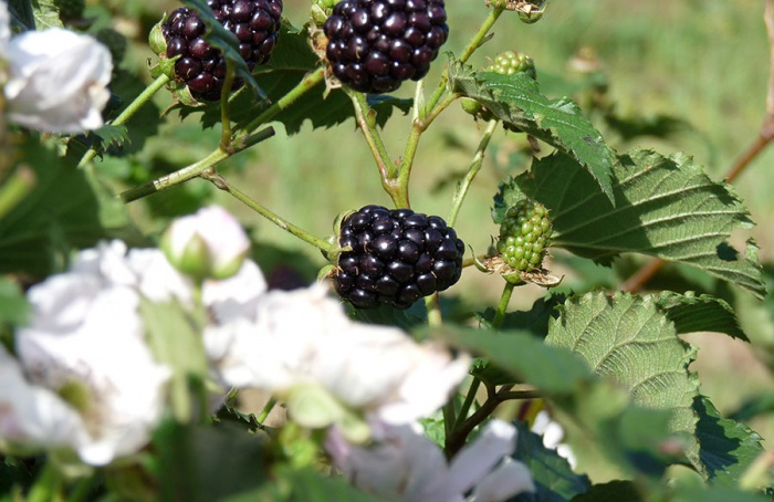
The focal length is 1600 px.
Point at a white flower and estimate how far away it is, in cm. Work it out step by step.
Position in the image: (331, 355)
Edge pixels: (209, 328), (455, 386)
Size in pixels = sqrt((455 - 209)**2 + (386 - 328)**2) = 253 px
True size ~ 3.3 cm
Depth = focal length * true size / size in pixels = 1600 * 3.3 / 253 = 20.9 cm
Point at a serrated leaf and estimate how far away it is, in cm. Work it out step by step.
Position in the image: (641, 212)
Edge pixels: (504, 184), (756, 248)
Size in pixels = sqrt((756 - 504)**2 + (248 - 184)**2) = 260 px
True size ~ 5.6 cm
Depth = focal length * true size / size in pixels = 1600 * 5.6 / 260 = 34.5 cm
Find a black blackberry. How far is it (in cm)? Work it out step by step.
Position in the image: (395, 257)
Edge pixels: (337, 263), (463, 250)
Size in pixels = sqrt((463 - 337)**2 + (263 - 250)**2) = 127 px
True size ~ 2.5 cm
Depth = focal length * true size / size in pixels = 1600 * 2.5 / 127 = 31.5 cm
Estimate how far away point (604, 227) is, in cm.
34.6
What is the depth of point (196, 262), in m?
0.215
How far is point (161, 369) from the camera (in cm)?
20.6
